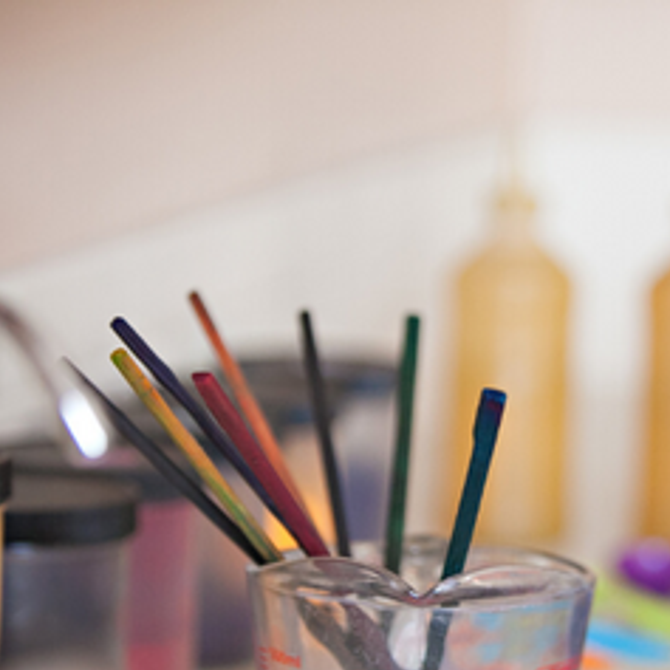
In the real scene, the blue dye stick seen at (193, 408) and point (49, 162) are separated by 28.3 centimeters, point to point.
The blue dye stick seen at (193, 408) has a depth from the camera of 60.8 centimeters.
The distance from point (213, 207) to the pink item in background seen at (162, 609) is 31.9 centimeters.
